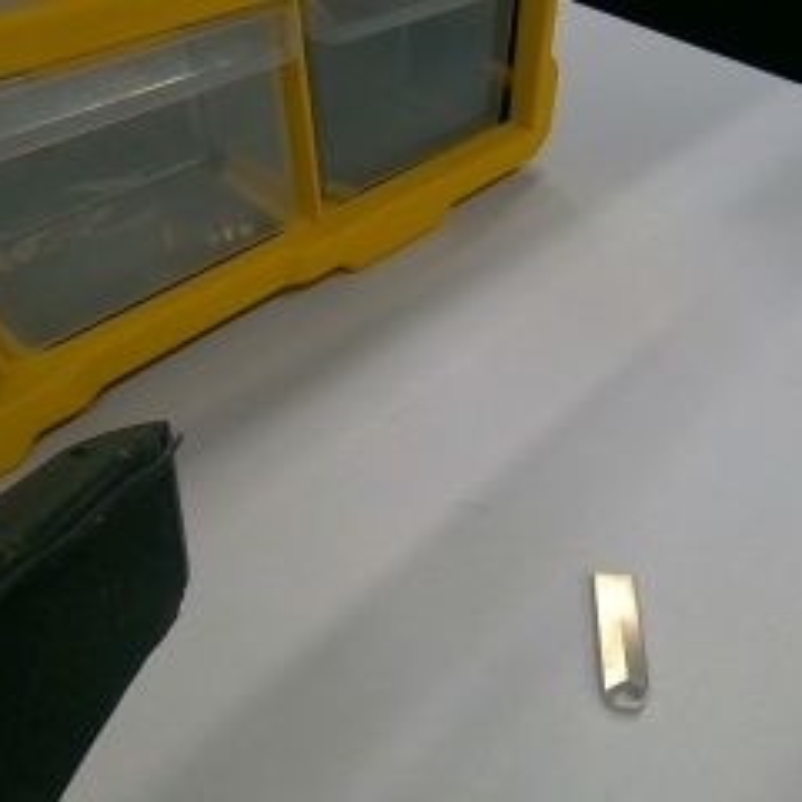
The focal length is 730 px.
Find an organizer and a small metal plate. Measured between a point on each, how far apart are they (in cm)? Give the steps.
Organizer: pixel (58, 175), depth ~ 20.2 cm
Small metal plate: pixel (616, 606), depth ~ 20.2 cm
Gap in the image plane ~ 19.8 cm
Depth gap = 20.2 - 20.2 = 0.0 cm
Straight-line distance = sqrt(gap in the image plane**2 + depth gap**2) = sqrt(19.8**2 + 0.0**2) = 19.8 cm
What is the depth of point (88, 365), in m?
0.229
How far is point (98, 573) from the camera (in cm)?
7.2
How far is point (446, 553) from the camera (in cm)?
21.4
